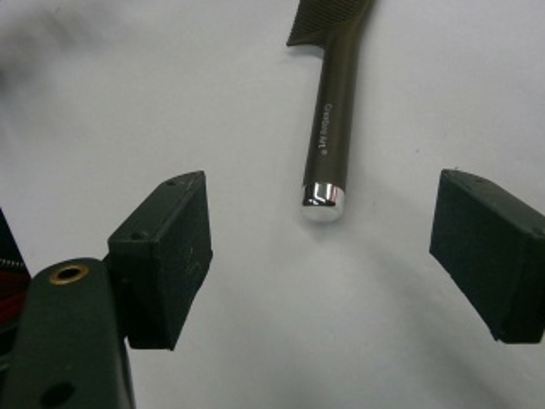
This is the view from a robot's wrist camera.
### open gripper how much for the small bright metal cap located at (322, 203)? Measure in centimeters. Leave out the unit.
1.7

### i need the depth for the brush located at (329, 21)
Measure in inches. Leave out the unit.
8.2

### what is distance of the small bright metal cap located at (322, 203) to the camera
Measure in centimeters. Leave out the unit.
15.0

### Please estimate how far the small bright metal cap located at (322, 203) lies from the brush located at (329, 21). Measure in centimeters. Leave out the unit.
12.0

